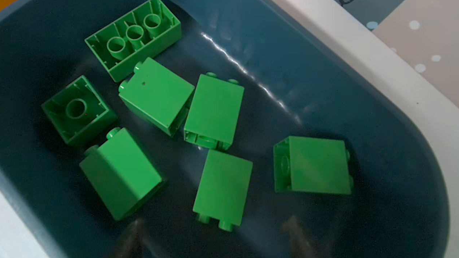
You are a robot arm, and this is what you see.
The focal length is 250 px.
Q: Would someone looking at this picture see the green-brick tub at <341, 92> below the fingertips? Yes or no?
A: no
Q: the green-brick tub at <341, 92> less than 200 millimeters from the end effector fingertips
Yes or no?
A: yes
